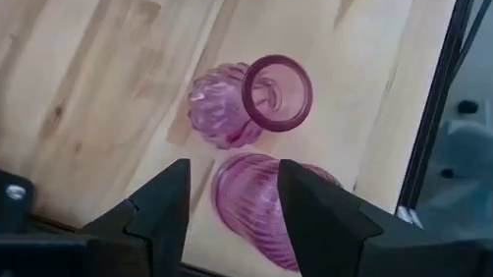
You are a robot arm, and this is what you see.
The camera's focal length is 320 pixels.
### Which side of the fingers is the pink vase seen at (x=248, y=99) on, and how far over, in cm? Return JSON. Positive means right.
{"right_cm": 0.8}

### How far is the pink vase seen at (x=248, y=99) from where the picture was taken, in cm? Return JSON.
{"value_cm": 15.0}

